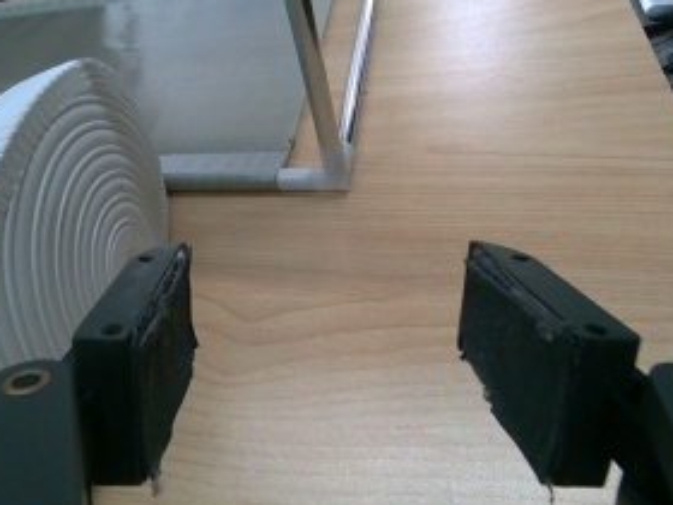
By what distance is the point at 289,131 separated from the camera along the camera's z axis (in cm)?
29.4

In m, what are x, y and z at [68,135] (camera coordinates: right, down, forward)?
(-0.091, -0.040, 0.169)

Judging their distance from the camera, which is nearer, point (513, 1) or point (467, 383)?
point (467, 383)

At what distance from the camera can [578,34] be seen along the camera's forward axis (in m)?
0.32

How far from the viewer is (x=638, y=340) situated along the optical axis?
0.237 ft

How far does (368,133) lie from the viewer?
289 millimetres

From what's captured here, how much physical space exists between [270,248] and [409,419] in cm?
10.1

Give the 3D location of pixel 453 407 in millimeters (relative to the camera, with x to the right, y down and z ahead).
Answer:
(40, 54, 188)

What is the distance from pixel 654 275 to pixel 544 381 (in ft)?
0.54

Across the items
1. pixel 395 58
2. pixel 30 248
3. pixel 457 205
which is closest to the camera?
pixel 30 248

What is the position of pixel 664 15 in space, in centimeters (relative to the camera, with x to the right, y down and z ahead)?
(82.5, -60.0, 140.3)

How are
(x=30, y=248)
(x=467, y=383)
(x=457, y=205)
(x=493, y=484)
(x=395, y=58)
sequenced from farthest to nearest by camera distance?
(x=395, y=58)
(x=457, y=205)
(x=467, y=383)
(x=493, y=484)
(x=30, y=248)

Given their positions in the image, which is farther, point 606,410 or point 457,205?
point 457,205

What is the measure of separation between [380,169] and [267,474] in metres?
0.16

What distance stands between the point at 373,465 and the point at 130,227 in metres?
0.13

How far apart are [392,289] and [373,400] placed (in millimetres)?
49

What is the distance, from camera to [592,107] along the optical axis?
0.28 m

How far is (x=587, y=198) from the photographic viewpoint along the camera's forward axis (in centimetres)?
24.1

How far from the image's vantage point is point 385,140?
28.3 centimetres

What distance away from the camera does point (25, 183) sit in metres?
0.14

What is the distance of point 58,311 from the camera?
0.516 ft

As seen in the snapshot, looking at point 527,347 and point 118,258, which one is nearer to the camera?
point 527,347

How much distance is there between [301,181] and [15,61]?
1.035 feet
